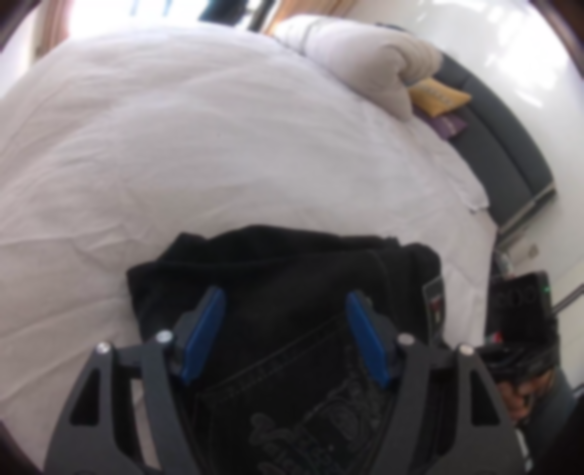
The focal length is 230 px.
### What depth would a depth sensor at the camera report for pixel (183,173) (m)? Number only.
0.218

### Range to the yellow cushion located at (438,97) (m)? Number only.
1.020

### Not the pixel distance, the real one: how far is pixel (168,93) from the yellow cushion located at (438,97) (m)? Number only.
1.553

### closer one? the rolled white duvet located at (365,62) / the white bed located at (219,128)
white bed

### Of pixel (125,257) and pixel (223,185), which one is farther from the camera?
pixel (223,185)

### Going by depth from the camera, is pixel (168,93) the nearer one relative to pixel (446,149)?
yep

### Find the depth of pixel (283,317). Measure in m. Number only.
0.141

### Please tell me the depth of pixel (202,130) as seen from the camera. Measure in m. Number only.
0.271

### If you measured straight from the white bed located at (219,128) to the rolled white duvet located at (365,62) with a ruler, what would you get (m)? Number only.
0.746

